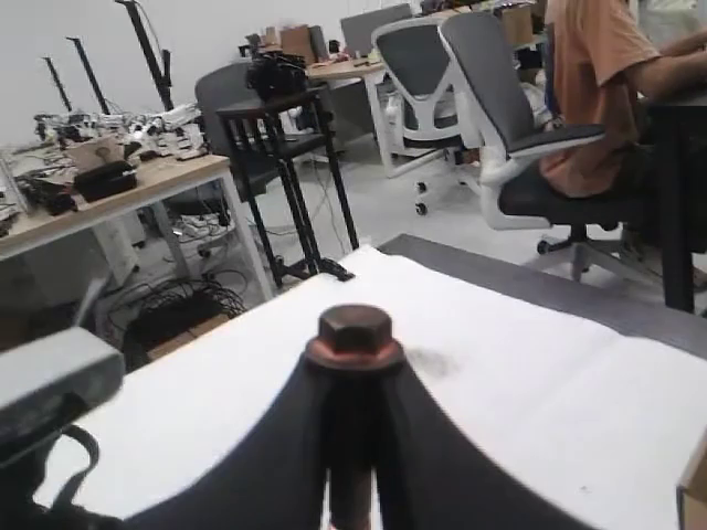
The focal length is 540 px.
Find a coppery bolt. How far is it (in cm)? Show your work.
Position in the image: (349, 328)
Edges: (319, 328), (391, 330)
Span in the image = sqrt((391 - 319)^2 + (330 - 328)^2) = 72 px
True span: about 1.4 cm
Depth = focal length * true span / span in the image = 540 * 1.4 / 72 = 10.5 cm
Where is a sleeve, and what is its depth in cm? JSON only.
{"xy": [616, 44], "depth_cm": 132.2}
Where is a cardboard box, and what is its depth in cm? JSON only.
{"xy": [693, 485], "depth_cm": 33.2}
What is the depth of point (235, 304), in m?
2.09
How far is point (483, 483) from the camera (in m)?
0.07
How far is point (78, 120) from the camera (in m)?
3.30
